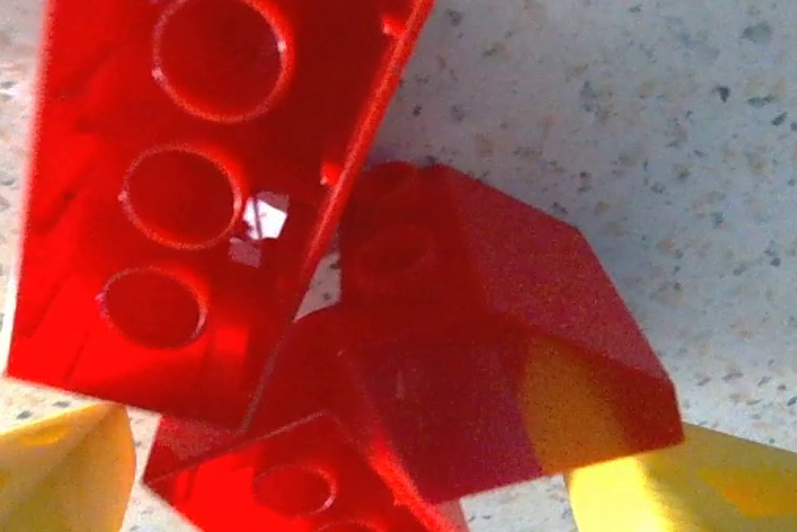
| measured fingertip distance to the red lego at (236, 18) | 6 centimeters |
